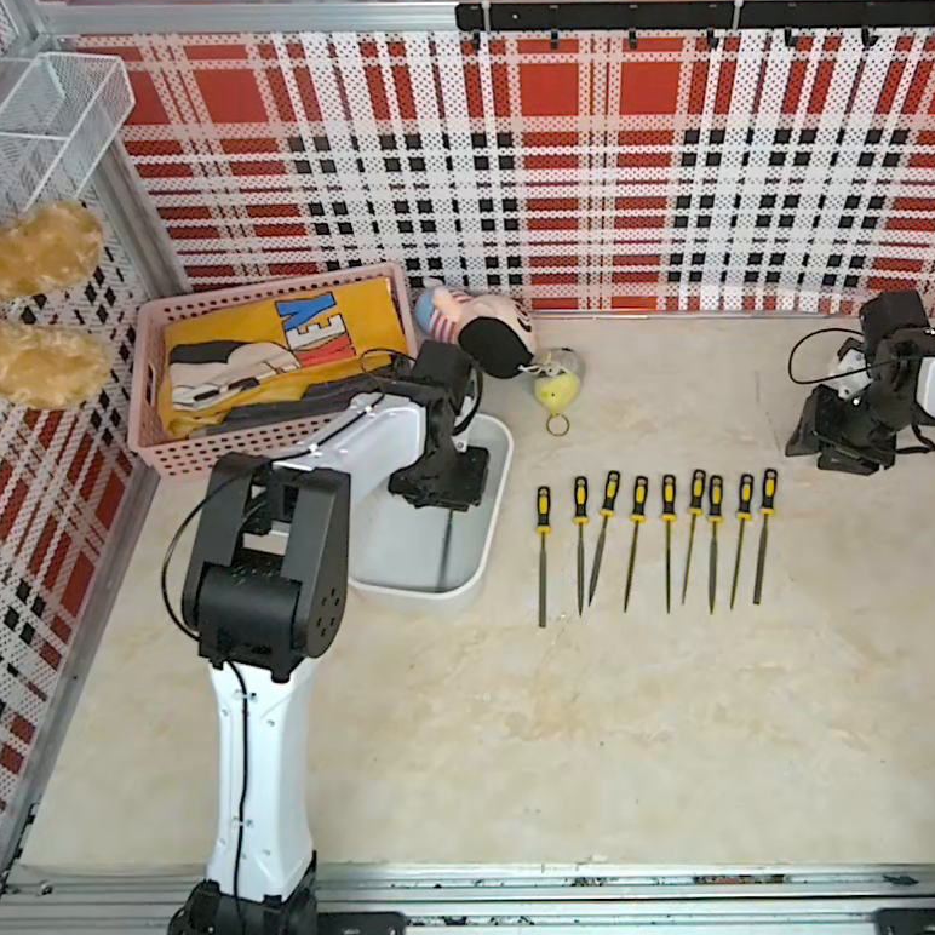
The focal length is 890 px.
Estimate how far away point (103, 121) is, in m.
0.832
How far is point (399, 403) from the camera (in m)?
0.766
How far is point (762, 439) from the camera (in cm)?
111.4
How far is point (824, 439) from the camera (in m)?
0.926
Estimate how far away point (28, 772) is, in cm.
90.4
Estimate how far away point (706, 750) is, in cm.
87.3
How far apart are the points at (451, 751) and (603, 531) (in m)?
0.293
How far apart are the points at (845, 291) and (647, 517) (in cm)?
48.1
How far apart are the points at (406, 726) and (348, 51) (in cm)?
71.7
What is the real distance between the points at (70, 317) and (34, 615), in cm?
32.9
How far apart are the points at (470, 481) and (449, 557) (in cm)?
10.5
